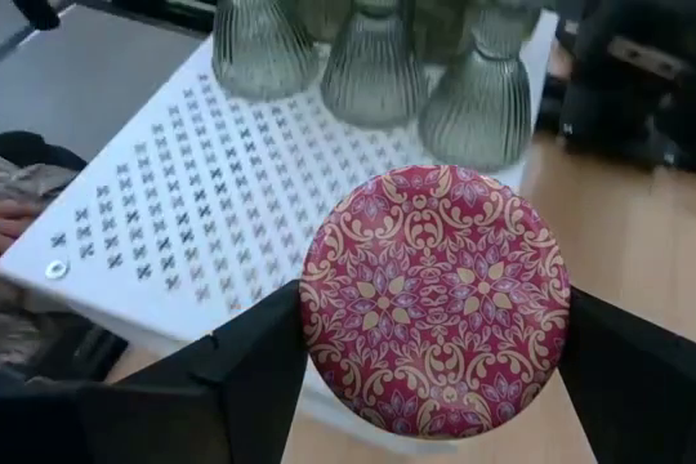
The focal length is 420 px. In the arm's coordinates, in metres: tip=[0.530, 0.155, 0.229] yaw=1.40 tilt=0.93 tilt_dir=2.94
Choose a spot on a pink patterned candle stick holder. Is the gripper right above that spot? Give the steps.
Pink patterned candle stick holder: at (435, 303)
Going straight down, the gripper lands at: (434, 301)
Error right in the picture ≈ -0.003 m
Error up in the picture ≈ -0.007 m
Picture right, in the arm's axes = (cos(yaw), sin(yaw)) = (cos(1.40), sin(1.40)) = (0.170, 0.985)
Picture up, in the arm's axes = (-sin(yaw), cos(yaw)) = (-0.985, 0.170)
Move = error right × picture right + error up × picture up = -0.003 × (0.170, 0.985) + (-0.007) × (-0.985, 0.170) = (0.006, -0.004) m
Target = tip + move = (0.530, 0.155) + (0.006, -0.004) = (0.536, 0.151) m
Distance to move = √(0.006² + (-0.004)²) = 0.007 m
Lined up (within 0.02 m)? 0.007 < 0.02, so yes
